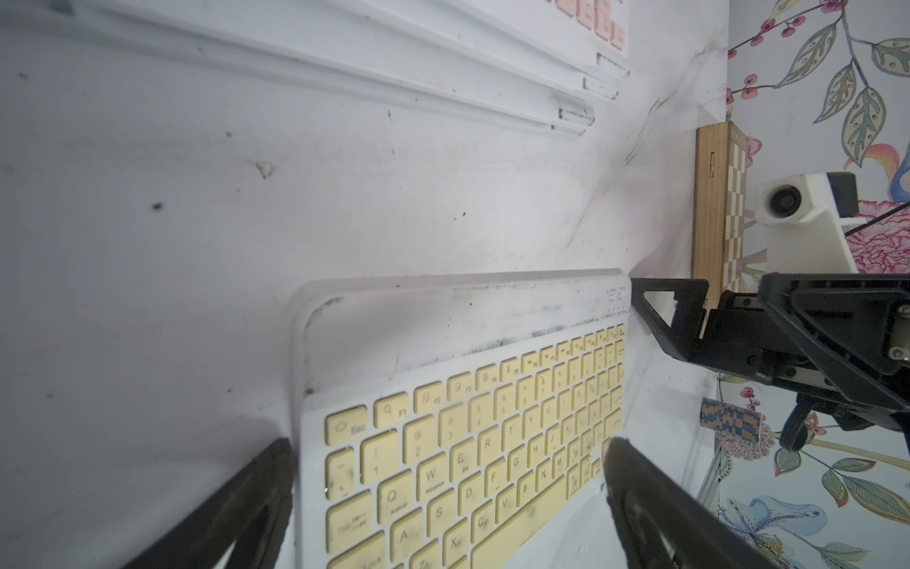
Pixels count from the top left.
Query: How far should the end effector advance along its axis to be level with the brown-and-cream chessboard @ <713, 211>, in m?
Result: About 0.293m.
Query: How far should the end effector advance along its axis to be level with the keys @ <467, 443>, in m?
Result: About 0.030m.
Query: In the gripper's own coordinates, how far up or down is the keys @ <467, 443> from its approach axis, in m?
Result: 0.033m down.
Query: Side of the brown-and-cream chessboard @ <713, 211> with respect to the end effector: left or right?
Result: Right.
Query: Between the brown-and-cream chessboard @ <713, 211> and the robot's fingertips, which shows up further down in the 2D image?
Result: The robot's fingertips.
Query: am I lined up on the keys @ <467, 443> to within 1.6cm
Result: No.
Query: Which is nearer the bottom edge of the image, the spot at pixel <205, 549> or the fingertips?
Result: The spot at pixel <205, 549>.
